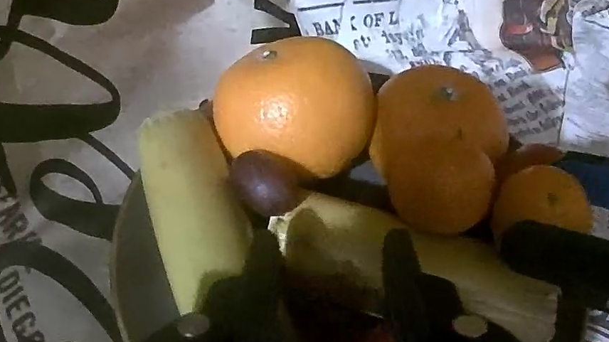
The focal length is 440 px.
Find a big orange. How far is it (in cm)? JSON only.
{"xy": [299, 101], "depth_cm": 15.8}
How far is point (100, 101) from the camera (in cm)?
17.0
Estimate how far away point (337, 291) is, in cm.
14.0
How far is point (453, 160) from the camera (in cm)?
13.9
